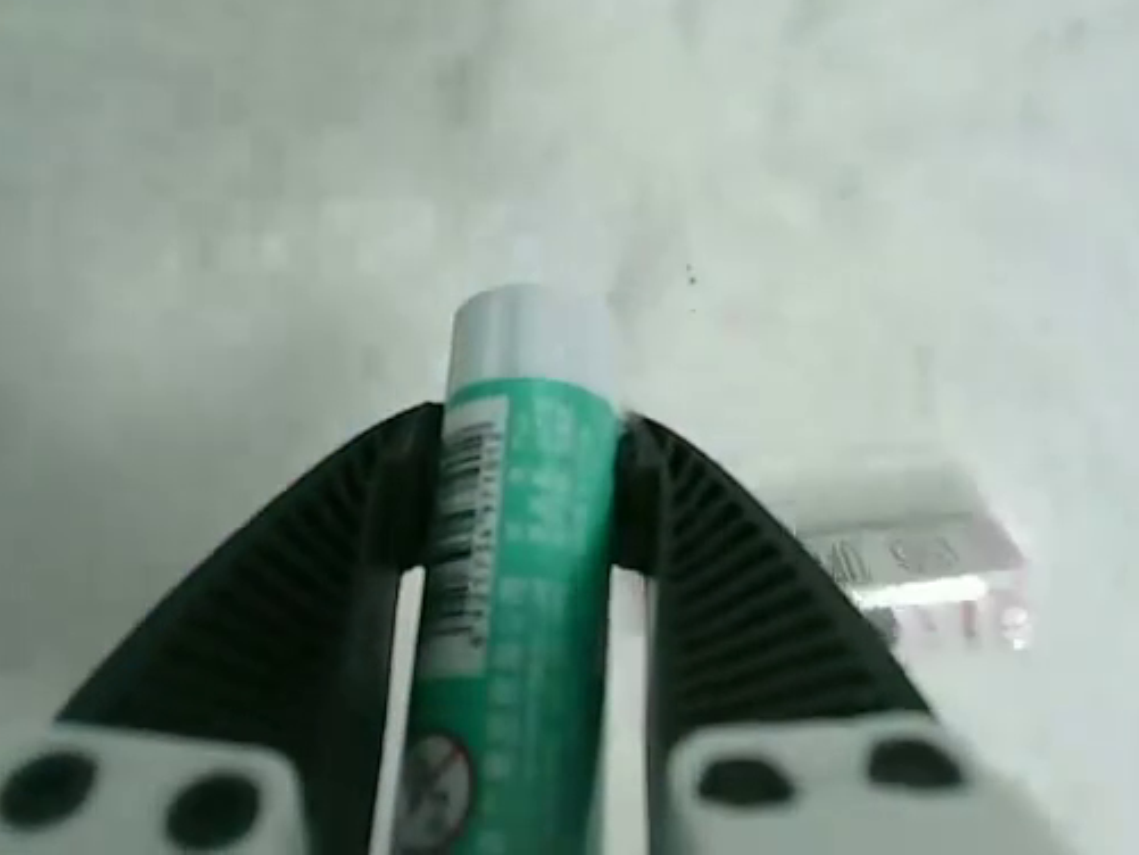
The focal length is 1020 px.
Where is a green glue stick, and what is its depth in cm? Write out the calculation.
Pixel: (519, 603)
Opposite edges: (425, 567), (609, 578)
Size in pixels = sqrt((609 - 425)**2 + (578 - 567)**2) = 184 px
Physical size ~ 2.0 cm
Distance from the camera = focal length * physical size / size in pixels = 1020 * 2.0 / 184 = 11.1 cm
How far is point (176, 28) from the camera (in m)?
0.165
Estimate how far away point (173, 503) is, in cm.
18.3
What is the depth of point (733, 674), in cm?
9.0
